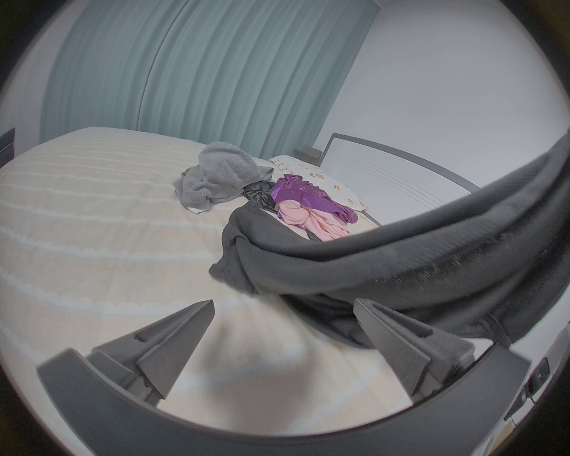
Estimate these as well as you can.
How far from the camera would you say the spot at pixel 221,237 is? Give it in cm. Roughly 25.9 cm.
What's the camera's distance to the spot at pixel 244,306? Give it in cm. It's 17.3 cm away.
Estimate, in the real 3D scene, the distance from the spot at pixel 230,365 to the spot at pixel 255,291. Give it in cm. Somewhere around 9.6 cm.
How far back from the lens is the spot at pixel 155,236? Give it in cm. I'd say 19.2 cm.
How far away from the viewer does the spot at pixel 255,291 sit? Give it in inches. Around 7.6 in.
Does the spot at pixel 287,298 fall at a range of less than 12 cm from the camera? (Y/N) N
